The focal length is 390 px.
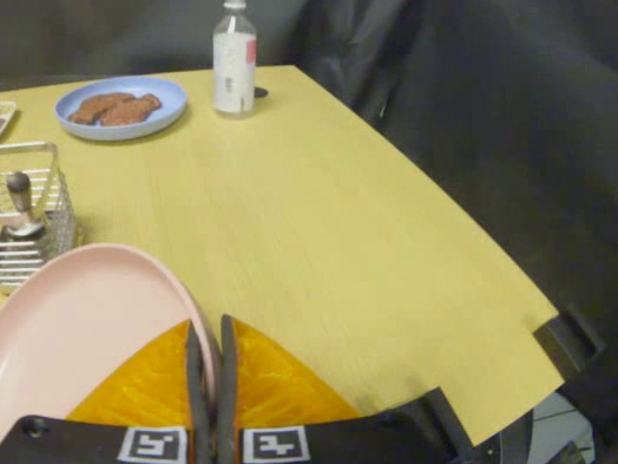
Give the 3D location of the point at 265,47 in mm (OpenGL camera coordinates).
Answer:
(-79, 466, -767)

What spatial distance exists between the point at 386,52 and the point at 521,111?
14.95 inches

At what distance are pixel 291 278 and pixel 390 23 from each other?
76.8cm

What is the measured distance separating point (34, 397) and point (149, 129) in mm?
412

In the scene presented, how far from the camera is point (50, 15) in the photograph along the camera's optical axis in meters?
0.539

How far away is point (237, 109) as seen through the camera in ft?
1.755

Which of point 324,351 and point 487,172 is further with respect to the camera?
point 487,172

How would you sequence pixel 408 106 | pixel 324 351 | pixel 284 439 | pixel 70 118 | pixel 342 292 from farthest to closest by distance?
pixel 408 106, pixel 70 118, pixel 342 292, pixel 324 351, pixel 284 439

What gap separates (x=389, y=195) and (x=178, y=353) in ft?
1.231

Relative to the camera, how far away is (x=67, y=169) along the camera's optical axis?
41.1 centimetres

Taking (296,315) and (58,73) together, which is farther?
(58,73)

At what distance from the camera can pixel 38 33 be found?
555mm

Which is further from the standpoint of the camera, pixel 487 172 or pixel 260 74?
pixel 487 172

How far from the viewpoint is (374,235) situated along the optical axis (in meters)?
0.402

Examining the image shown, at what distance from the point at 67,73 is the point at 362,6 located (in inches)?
28.02

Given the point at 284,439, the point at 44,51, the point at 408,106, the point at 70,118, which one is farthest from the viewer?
the point at 408,106

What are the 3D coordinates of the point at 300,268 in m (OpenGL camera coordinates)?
(-0.007, -0.039, -0.361)

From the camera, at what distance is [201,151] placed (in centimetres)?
47.7

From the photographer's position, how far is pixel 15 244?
242mm

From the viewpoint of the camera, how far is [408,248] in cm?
39.3

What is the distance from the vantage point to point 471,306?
1.141 ft

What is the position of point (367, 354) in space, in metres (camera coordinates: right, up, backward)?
(0.052, -0.116, -0.304)

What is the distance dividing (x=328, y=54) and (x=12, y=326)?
88.0 cm
